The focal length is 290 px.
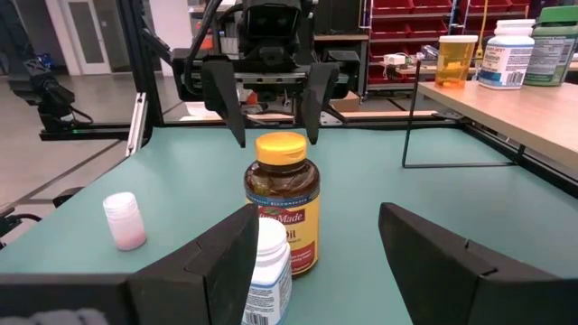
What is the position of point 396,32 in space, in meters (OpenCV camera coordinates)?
(1.362, -1.685, 3.695)

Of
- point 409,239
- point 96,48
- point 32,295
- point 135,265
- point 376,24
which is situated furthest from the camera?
point 96,48

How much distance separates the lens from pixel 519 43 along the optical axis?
340mm

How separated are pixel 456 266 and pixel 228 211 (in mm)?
353

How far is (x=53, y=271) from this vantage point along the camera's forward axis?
301mm

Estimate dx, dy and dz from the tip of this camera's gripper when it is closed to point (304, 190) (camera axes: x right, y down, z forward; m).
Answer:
(0.002, 0.004, 0.143)

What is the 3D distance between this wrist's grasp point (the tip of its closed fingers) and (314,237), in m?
0.18

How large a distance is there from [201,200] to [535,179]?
0.51 m

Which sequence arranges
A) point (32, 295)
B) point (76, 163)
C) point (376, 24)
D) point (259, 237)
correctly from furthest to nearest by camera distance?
point (376, 24) > point (76, 163) > point (259, 237) > point (32, 295)

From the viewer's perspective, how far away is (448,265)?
0.07 m

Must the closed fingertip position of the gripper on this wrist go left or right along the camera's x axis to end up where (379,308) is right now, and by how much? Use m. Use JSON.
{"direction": "right", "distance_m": 0.068}

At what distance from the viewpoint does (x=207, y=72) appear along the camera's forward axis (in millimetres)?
254

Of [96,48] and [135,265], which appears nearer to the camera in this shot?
[135,265]

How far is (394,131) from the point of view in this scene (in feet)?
2.16

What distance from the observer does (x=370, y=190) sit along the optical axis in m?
0.43

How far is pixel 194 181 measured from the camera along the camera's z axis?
472 millimetres

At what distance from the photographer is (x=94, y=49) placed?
4.49m

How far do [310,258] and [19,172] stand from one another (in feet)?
10.33

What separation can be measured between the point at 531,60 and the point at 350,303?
1.264 ft

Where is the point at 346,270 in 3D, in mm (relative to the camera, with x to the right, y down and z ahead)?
(57, 108, 295)

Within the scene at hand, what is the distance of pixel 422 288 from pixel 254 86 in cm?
25.7

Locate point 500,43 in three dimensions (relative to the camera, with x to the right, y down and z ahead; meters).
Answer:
(0.258, -0.147, 0.352)

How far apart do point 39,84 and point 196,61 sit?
57.3cm

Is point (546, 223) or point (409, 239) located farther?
point (546, 223)

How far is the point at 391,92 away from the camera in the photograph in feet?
12.26

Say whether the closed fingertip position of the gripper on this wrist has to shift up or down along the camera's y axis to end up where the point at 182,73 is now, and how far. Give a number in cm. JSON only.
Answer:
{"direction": "up", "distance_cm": 10.7}

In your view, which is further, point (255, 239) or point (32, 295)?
point (255, 239)
